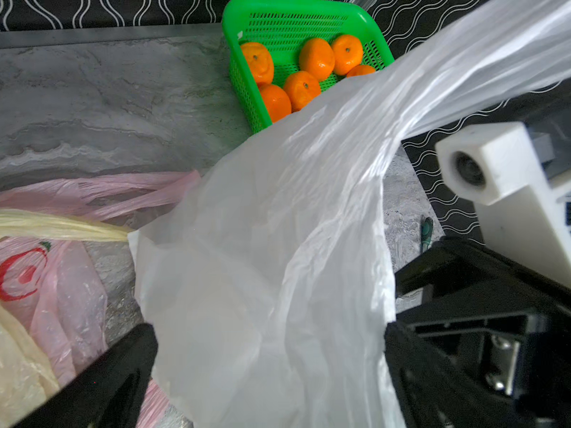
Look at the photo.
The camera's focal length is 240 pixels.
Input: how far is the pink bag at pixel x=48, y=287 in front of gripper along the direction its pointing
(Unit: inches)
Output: 5.2 in.
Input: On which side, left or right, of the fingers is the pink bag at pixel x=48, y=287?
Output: Easy: left.
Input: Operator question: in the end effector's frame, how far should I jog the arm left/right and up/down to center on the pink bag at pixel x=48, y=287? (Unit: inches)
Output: Move 9.6 in to the left and 4.2 in down.
